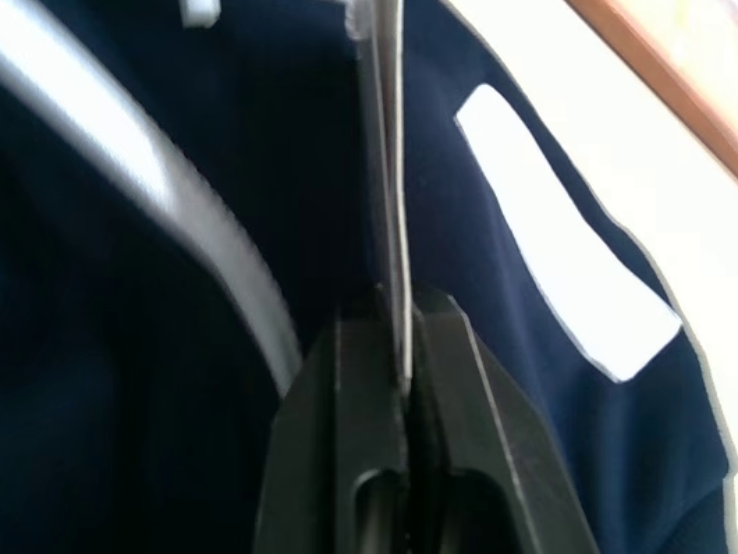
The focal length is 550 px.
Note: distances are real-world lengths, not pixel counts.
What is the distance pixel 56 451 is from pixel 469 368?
6.3 cm

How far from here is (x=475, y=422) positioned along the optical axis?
0.063m

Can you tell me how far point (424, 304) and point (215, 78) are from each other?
0.062 m

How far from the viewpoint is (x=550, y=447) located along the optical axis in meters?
0.062

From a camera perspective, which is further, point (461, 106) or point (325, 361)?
point (461, 106)

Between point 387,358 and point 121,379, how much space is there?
0.047 m

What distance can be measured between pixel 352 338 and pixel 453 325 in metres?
0.014

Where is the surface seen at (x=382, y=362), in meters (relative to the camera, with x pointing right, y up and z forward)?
(0.002, -0.010, 0.067)

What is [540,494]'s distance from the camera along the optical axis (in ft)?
0.189

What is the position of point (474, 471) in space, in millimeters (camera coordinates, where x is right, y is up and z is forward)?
(11, -20, 58)

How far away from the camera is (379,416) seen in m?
0.062

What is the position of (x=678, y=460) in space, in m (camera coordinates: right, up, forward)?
(0.082, -0.048, 0.152)

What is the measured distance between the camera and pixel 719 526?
15.5 cm

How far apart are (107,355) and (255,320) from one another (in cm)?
2.5

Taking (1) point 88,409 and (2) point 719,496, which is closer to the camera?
(1) point 88,409

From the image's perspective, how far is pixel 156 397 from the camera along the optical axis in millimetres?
88

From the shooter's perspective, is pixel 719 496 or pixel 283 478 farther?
pixel 719 496

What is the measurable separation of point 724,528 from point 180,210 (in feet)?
0.542

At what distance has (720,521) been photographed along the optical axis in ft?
0.513

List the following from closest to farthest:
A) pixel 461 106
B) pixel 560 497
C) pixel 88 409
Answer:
pixel 560 497 → pixel 88 409 → pixel 461 106

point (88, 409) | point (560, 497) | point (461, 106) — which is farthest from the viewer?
point (461, 106)

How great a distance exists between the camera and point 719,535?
0.155 metres

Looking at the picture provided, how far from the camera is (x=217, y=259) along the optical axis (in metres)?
0.092
